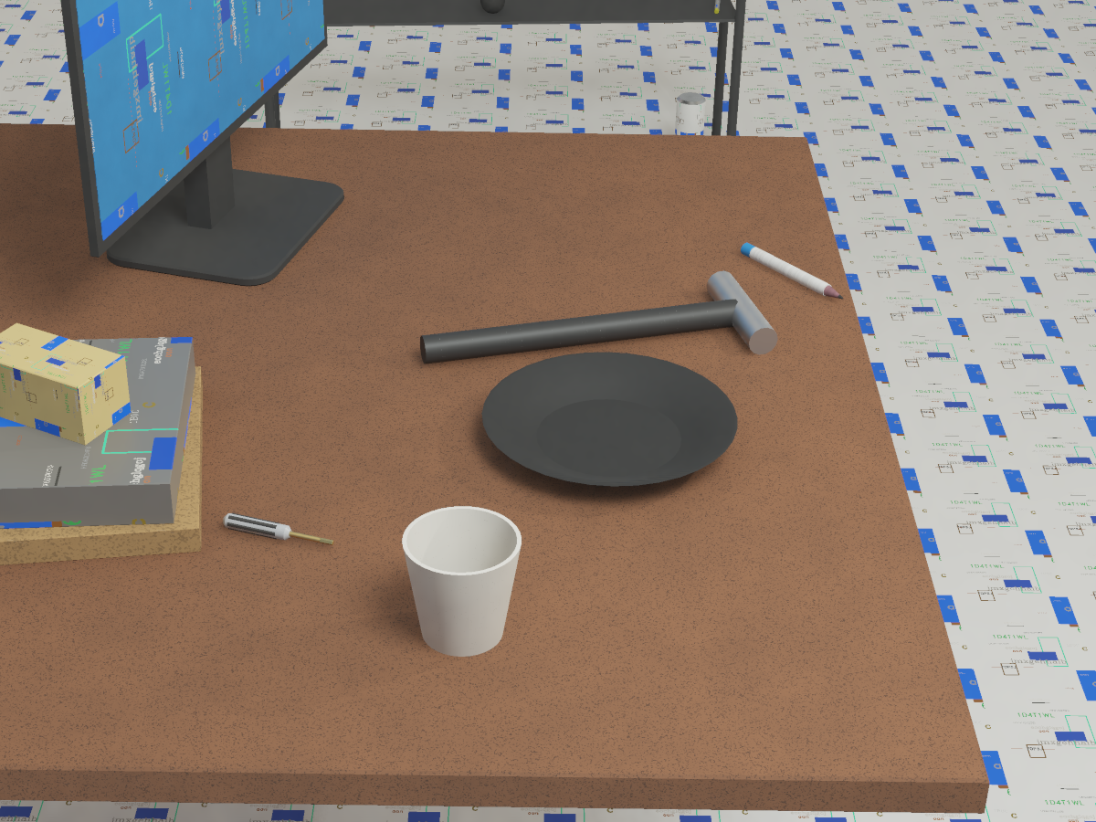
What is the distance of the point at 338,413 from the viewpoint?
1.601 meters

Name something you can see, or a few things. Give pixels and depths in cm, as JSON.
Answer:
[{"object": "monitor", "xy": [180, 125], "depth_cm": 173.8}, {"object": "plate", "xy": [609, 418], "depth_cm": 159.4}]

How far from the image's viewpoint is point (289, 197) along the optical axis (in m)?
1.928

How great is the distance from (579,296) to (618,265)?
7.4cm

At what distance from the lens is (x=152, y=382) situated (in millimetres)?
1524

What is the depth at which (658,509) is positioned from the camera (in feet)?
4.887

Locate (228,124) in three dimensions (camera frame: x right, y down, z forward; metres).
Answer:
(-0.303, -0.271, 1.839)

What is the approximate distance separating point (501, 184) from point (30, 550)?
746mm

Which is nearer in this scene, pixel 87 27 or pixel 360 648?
pixel 360 648

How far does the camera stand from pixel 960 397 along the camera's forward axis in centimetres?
294.3

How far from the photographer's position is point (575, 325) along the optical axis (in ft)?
5.536

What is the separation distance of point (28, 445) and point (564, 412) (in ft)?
1.413

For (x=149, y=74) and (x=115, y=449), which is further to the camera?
(x=149, y=74)

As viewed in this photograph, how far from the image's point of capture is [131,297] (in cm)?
176.6

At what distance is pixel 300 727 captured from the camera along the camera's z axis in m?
1.266

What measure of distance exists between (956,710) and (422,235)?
2.629 feet

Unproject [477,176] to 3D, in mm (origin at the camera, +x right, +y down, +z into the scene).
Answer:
(-73, -242, 2003)

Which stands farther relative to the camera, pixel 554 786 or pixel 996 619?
pixel 996 619
